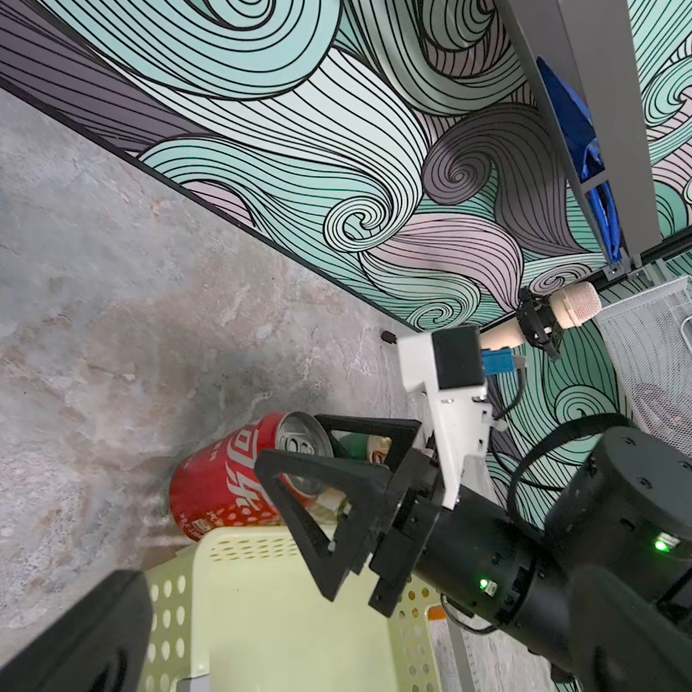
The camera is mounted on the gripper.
> how far left-right is the pale yellow-green basket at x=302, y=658 relative to the hand
Close to 0.045 m left.
> Along the gripper's pointing direction, would the pale yellow-green basket lie beyond a 0.07 m advance? Reply YES or NO.
YES
